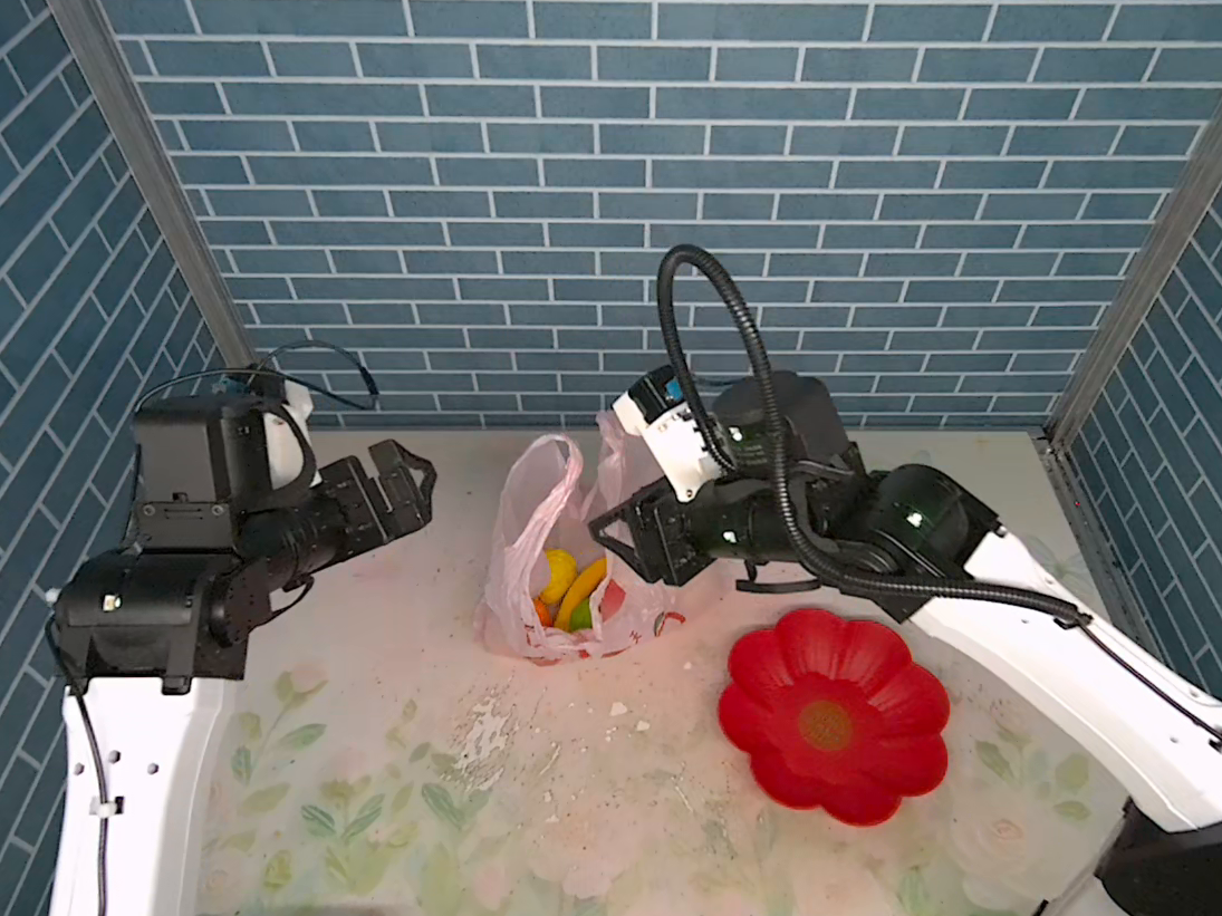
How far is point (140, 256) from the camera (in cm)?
95.2
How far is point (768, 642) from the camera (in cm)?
96.5
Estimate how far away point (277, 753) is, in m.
0.92
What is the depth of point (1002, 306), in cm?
110.5
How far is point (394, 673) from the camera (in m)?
0.98
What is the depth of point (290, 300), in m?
1.09
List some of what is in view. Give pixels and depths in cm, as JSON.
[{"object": "red flower-shaped plate", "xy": [835, 715], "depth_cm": 94.7}, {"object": "yellow fake banana", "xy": [561, 586], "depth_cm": 101.1}]
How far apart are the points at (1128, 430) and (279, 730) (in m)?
1.15
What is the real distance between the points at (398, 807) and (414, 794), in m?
0.02
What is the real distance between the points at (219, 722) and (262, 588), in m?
0.07
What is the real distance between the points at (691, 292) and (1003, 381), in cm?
49.4
